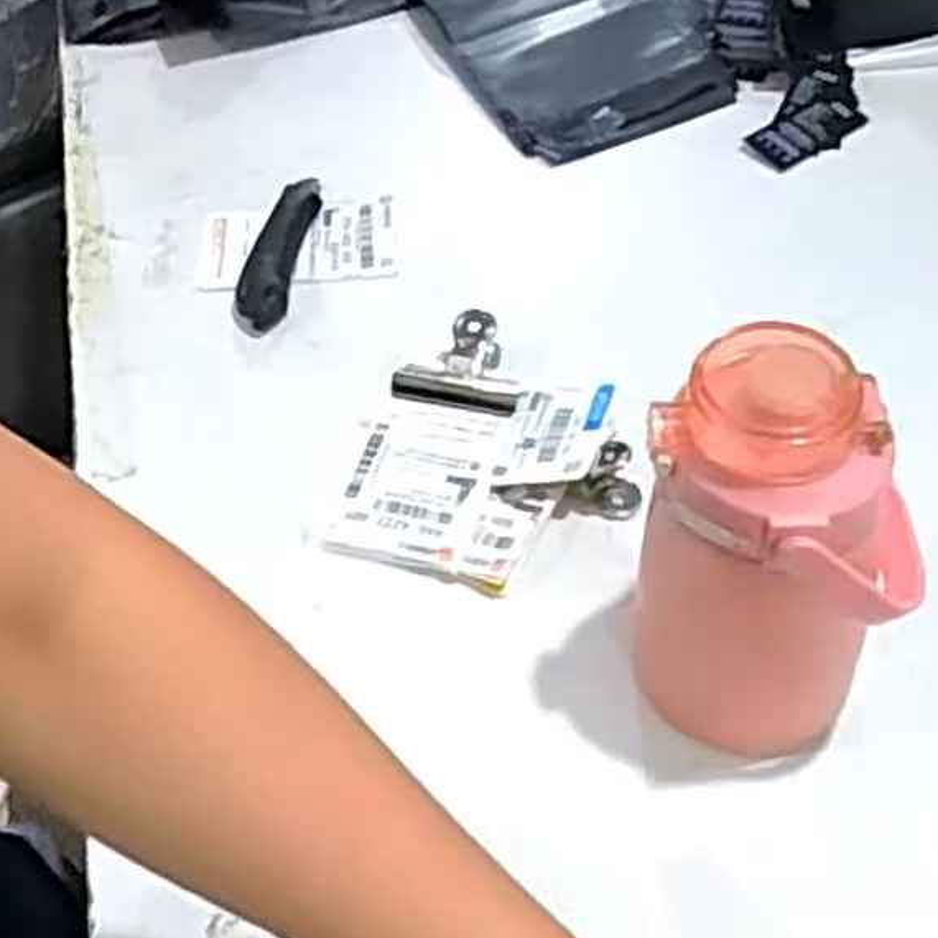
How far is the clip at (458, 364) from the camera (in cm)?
71.3
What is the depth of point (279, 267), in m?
0.801
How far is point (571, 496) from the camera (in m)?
0.645
